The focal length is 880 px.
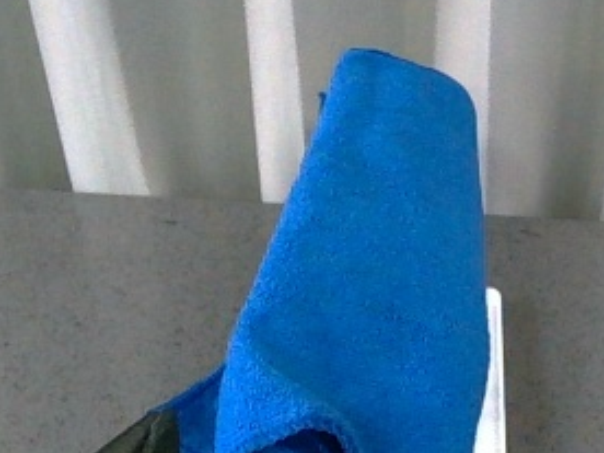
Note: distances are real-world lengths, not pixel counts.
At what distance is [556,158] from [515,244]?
0.274 feet

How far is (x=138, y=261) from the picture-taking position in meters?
0.67

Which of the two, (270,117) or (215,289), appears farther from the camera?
(270,117)

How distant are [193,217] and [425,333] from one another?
1.390 feet

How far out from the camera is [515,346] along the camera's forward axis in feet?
1.82

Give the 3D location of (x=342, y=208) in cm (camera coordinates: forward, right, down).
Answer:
(38.3, 1.8, -0.7)

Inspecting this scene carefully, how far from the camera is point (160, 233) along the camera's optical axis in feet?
2.32

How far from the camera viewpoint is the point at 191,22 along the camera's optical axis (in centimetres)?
70.3

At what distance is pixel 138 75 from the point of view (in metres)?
0.71

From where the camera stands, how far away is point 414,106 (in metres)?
0.45

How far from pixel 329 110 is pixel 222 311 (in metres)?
0.20

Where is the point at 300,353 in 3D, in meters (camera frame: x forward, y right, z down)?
(0.304, 0.000, 0.044)

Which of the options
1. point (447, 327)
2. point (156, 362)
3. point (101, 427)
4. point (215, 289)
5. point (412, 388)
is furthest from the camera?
point (215, 289)

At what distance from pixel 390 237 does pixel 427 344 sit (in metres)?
0.06

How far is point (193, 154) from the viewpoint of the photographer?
763mm

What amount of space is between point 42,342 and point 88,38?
23.5 centimetres

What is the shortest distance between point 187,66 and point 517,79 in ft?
0.86

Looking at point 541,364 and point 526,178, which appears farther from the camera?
point 526,178

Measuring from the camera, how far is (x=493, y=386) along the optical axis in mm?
517

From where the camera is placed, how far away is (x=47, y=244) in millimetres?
703

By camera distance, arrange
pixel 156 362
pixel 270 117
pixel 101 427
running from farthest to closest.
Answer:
pixel 270 117 > pixel 156 362 > pixel 101 427

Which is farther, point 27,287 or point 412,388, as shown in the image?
point 27,287

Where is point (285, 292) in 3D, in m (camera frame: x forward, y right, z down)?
(0.337, -0.005, 0.025)
